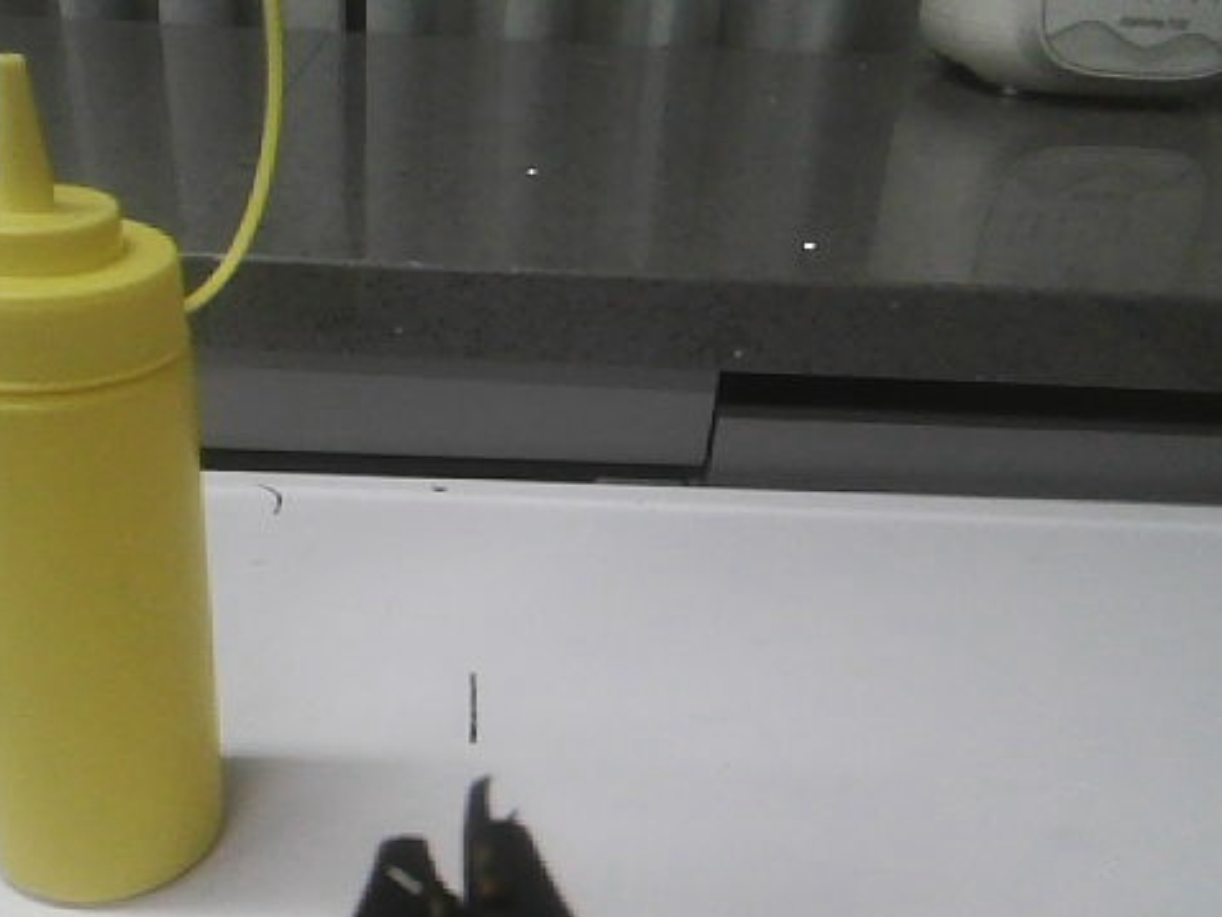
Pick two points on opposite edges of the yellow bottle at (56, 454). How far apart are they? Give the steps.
True span ≈ 19.9 cm
Edge pixels: (1, 56), (117, 896)
Span in the image = √((117 - 1)² + (896 - 56)²) = 848 px
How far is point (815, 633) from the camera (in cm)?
45.2
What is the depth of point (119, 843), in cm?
32.0
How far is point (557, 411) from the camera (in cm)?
53.7
